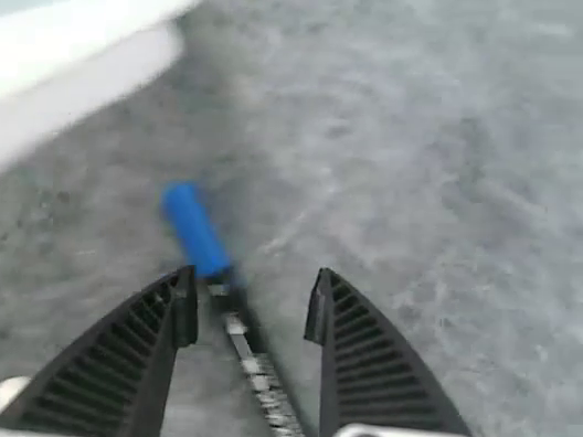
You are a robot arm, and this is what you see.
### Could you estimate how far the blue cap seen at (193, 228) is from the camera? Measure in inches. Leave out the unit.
5.4

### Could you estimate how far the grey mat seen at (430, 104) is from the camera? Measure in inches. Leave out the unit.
6.4

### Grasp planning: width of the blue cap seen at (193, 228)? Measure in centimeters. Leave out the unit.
1.1

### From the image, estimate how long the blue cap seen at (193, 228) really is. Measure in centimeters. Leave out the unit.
2.9

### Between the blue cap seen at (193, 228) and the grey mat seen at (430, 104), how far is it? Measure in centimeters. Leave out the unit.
8.7

